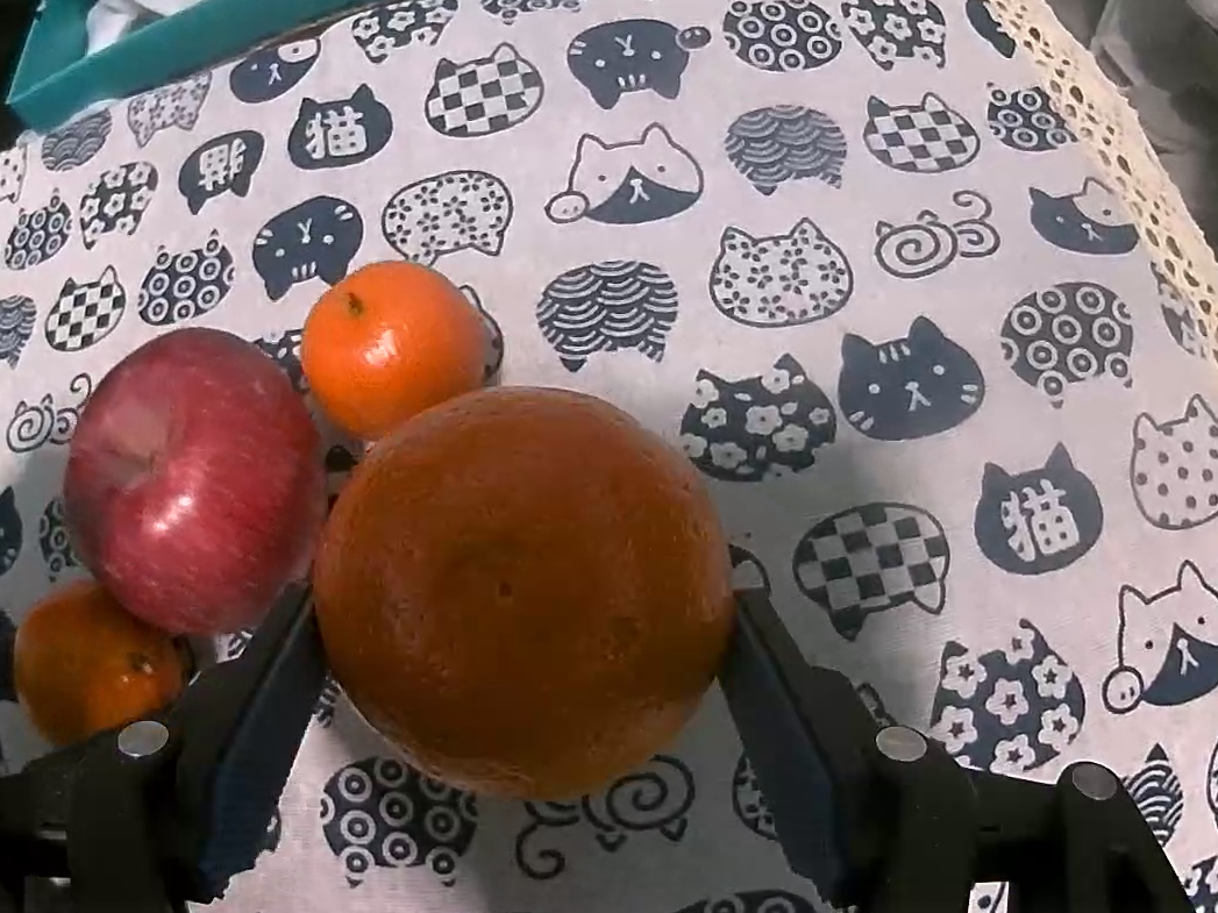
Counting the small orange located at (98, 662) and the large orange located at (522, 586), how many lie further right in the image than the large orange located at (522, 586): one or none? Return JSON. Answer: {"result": "none"}
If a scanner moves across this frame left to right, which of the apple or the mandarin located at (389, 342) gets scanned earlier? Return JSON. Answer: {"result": "the apple"}
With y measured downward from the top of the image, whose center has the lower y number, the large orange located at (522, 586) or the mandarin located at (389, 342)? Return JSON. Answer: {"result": "the mandarin"}
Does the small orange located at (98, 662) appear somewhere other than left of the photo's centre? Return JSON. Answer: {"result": "no"}
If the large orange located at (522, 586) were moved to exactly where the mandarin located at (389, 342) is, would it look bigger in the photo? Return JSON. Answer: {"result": "no"}
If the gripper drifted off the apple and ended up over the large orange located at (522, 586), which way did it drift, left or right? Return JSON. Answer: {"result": "right"}
